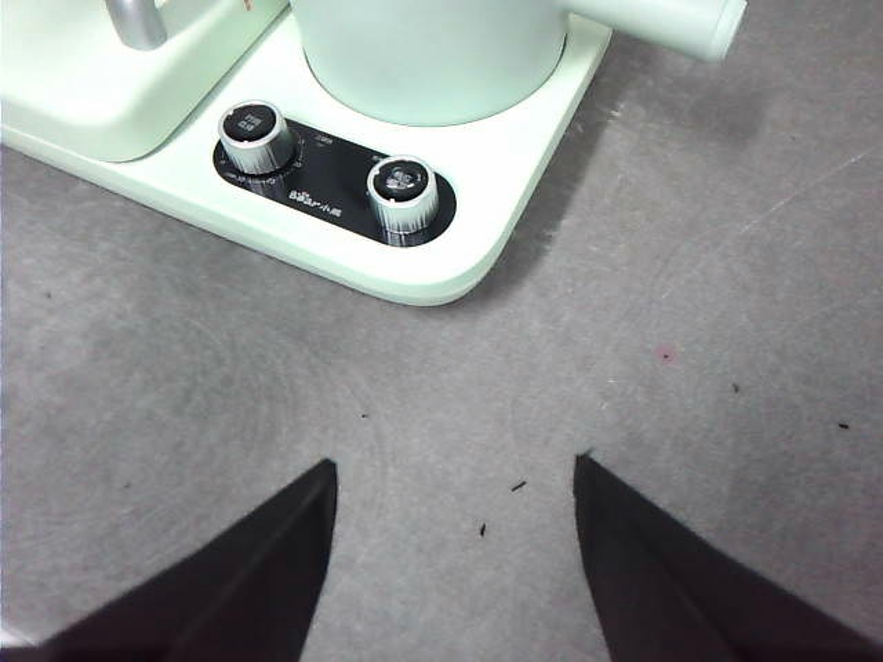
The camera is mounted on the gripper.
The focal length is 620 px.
### Please report the distance between the fingertips and the chrome handle.
Close to 30.5 centimeters.

